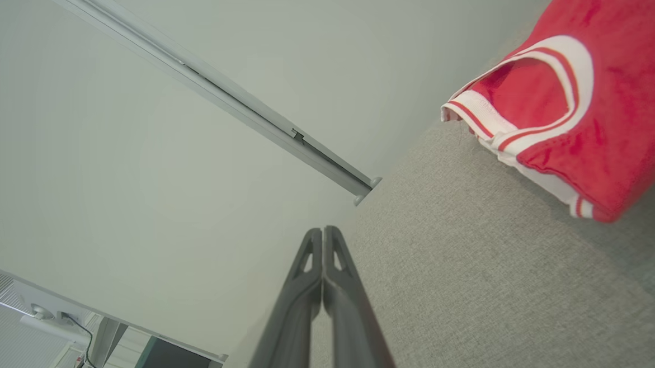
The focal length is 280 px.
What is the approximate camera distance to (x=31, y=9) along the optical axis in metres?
0.609

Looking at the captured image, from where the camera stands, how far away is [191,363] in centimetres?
183.2

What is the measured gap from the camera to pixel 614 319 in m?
0.129

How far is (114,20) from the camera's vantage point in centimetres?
62.8

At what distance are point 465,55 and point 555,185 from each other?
62.8cm

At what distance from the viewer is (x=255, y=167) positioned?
2.576 feet

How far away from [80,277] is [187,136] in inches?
29.94

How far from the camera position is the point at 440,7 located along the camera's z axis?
0.627 m

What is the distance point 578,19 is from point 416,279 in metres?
0.217

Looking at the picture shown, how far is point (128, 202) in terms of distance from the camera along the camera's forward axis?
82.7 cm

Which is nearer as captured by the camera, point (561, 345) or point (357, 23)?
point (561, 345)

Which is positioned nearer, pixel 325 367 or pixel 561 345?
pixel 561 345

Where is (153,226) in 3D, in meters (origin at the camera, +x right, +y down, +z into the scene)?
(-0.570, 0.139, 0.865)

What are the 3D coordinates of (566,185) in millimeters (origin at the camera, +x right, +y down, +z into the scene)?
(118, 1, 138)

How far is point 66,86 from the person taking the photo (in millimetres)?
685

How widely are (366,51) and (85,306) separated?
1.353 meters

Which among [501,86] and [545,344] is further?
[501,86]

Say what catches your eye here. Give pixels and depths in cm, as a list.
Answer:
- garment (565,98): 16.8 cm
